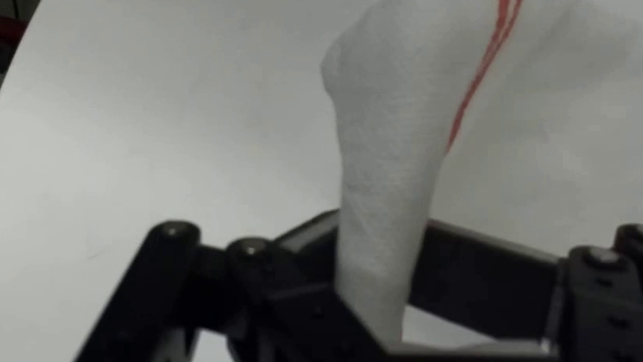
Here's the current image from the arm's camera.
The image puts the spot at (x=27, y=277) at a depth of 0.393 m.
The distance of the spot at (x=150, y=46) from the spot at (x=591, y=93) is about 0.255 m.
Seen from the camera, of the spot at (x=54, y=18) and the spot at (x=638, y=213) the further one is the spot at (x=54, y=18).
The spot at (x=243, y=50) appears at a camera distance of 0.344 m.
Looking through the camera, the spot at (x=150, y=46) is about 0.358 m away.
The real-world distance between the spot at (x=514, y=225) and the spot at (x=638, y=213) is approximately 0.057 m.
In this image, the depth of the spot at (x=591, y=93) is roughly 0.305 m.
